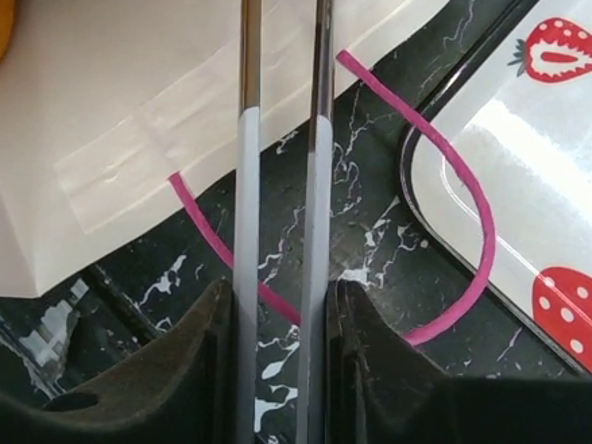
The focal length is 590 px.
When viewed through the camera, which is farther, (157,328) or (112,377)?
(157,328)

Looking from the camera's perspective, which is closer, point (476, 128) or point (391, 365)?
point (391, 365)

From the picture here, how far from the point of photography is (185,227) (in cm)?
33.3

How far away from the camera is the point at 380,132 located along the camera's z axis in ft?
0.990

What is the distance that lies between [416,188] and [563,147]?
7.3 cm

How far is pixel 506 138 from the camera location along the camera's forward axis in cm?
28.5

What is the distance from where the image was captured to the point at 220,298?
120 millimetres

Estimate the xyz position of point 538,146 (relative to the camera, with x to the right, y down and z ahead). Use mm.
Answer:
(119, -37, 282)

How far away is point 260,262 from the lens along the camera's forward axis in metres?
0.323

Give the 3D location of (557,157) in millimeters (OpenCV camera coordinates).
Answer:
(128, -32, 280)

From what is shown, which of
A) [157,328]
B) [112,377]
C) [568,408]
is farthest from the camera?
[157,328]

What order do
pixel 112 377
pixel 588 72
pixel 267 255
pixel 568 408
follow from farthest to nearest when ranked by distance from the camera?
pixel 267 255 → pixel 588 72 → pixel 112 377 → pixel 568 408

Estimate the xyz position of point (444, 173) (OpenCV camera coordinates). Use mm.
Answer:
(75, -24, 291)

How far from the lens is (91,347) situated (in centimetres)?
35.6

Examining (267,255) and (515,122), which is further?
(267,255)

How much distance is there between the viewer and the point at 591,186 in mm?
278

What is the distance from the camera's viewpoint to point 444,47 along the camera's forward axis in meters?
0.290

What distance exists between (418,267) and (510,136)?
0.263 ft

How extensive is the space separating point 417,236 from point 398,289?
3.0 centimetres

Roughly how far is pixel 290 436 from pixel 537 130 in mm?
211

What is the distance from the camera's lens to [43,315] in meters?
0.362

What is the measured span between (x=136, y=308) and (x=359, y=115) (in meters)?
0.169

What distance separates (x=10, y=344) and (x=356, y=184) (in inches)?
9.34
